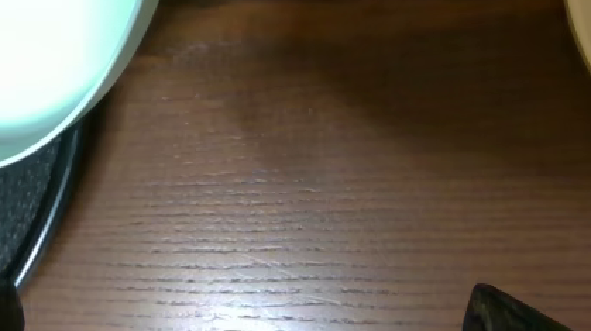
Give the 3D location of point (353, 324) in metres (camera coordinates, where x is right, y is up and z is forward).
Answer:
(0.021, -0.060, 0.178)

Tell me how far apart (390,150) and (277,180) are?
43mm

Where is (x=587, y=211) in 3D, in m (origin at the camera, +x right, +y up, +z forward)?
(0.098, -0.016, 0.168)

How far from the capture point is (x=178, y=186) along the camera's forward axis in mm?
180

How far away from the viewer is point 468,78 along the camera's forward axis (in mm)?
168

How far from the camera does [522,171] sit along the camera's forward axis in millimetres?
169

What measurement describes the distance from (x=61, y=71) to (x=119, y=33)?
0.095 ft

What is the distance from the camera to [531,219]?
0.170m

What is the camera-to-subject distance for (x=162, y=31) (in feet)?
0.576

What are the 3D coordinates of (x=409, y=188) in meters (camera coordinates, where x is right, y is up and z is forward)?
(0.041, -0.008, 0.173)

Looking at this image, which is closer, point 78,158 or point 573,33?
point 573,33

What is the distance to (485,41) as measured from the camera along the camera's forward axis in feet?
0.546

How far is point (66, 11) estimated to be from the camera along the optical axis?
166 millimetres

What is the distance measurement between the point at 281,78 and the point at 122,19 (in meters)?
0.064

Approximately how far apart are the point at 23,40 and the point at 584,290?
0.226 m

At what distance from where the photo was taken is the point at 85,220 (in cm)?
18.4

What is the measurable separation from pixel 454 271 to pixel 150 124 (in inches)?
5.02

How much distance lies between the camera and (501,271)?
17.2cm

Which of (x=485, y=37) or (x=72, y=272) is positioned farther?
(x=72, y=272)

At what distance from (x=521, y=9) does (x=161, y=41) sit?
0.130 metres
